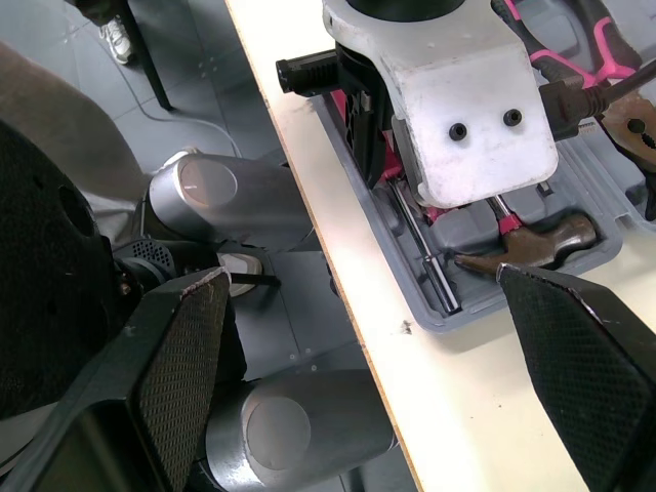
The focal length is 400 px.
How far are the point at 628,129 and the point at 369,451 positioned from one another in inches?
12.39

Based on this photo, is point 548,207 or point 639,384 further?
point 548,207

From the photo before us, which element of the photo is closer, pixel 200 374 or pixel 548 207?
pixel 200 374

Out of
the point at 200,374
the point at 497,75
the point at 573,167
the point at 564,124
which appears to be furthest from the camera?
the point at 573,167

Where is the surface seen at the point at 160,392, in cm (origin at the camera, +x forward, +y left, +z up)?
(6.4, 2.7, -2.3)

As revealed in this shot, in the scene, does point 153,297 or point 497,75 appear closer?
point 153,297

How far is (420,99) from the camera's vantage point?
0.399 feet

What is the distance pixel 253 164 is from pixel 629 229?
0.336m

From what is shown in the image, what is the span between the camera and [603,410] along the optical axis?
0.065 meters

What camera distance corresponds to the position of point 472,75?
0.399ft

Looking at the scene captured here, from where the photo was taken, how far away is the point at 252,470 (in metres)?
0.306

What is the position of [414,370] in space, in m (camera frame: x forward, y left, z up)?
(0.245, -0.052, -0.076)

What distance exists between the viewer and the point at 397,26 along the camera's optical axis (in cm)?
13.2

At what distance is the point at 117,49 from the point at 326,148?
1425mm

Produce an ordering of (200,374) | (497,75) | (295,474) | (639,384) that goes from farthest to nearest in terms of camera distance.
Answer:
(295,474) > (497,75) > (200,374) > (639,384)

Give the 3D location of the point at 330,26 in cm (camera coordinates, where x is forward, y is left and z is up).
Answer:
(14.9, -0.1, 8.2)

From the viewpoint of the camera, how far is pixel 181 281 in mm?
87

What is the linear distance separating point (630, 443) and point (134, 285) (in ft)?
0.994

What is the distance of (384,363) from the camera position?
0.824 feet

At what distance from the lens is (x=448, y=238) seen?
24.2 centimetres

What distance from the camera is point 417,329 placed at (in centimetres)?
25.0

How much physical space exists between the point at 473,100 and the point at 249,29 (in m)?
0.288
